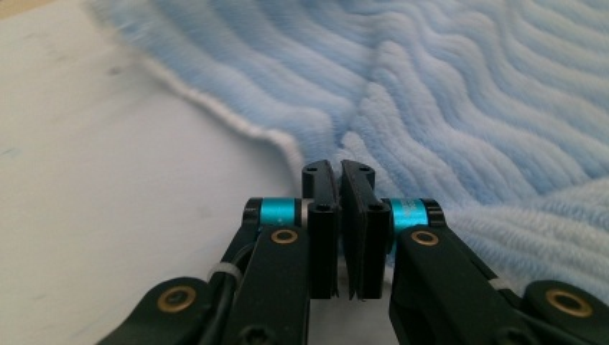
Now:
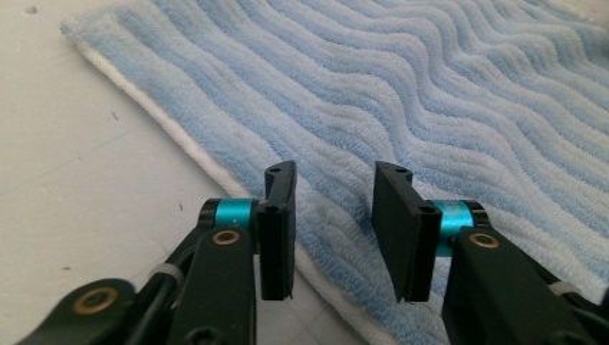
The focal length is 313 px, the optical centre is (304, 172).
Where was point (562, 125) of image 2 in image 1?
out of view
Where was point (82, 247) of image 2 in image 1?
out of view
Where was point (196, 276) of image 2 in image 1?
on the gripper
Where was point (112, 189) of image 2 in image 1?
hidden
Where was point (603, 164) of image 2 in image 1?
out of view
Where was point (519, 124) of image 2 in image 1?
out of view
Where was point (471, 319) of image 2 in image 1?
on the gripper
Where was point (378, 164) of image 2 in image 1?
on the gripper
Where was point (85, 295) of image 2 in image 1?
on the gripper
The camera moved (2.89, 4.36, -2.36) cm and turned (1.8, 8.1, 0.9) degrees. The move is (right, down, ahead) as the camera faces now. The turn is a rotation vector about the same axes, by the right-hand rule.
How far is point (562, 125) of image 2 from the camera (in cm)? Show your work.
In image 1: out of view, so can't triangulate
Depth ≈ 15.1 cm
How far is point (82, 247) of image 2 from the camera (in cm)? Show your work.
In image 1: out of view, so can't triangulate
Depth ≈ 10.4 cm
